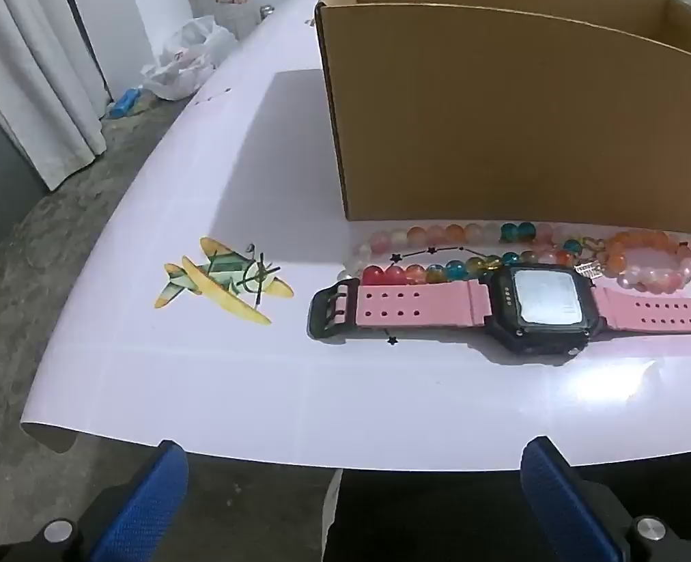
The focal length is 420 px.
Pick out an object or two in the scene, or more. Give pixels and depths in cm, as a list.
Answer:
- white board [214,373]: 17.7 cm
- pink-strapped watch [530,308]: 16.0 cm
- open cardboard box [558,119]: 16.2 cm

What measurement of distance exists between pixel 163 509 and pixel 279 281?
13.4 cm

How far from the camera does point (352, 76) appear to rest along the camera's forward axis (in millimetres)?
160

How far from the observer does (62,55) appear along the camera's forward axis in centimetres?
103.5

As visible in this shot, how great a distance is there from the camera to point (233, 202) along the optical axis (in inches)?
9.70

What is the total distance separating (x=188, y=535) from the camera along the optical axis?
0.54m

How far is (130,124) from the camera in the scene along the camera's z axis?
1364 mm

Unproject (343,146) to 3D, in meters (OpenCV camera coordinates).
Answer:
(-0.001, -0.063, 0.190)

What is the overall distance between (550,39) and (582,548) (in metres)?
0.17

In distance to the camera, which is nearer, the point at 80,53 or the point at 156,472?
the point at 156,472

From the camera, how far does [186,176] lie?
0.27 meters

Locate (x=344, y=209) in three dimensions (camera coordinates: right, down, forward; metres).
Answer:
(-0.001, -0.038, 0.223)

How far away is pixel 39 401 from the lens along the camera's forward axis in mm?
176

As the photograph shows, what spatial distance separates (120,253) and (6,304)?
3.418 feet

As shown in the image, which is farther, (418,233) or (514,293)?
(418,233)

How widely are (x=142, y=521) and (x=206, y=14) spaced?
2.15 meters

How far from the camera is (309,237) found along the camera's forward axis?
0.729 ft

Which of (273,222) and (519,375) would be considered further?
(273,222)
